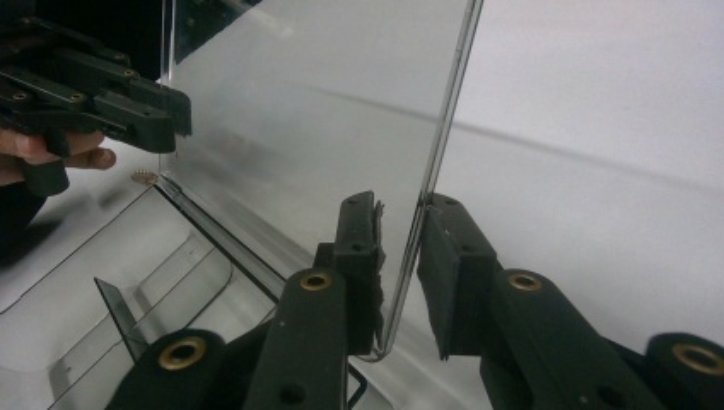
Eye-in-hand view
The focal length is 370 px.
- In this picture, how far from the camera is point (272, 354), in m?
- About 0.052 m
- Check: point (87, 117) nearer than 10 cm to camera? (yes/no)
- No
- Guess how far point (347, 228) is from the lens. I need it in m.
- About 0.086 m
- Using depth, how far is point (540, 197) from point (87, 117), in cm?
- About 23.6 cm
